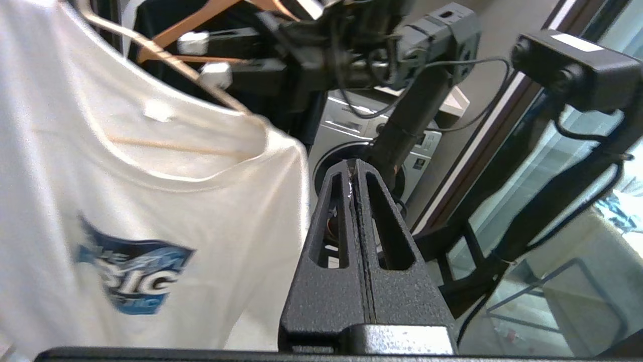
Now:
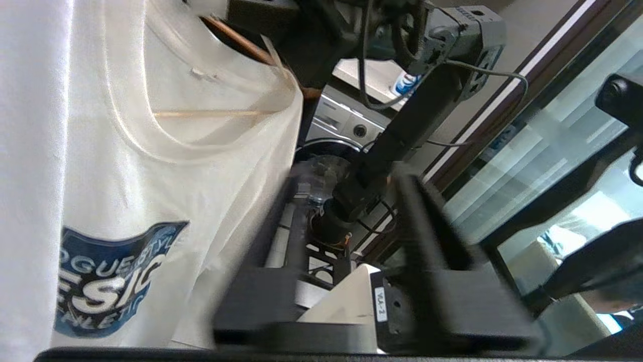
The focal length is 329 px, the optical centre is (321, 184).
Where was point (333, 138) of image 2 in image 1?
[358, 140]
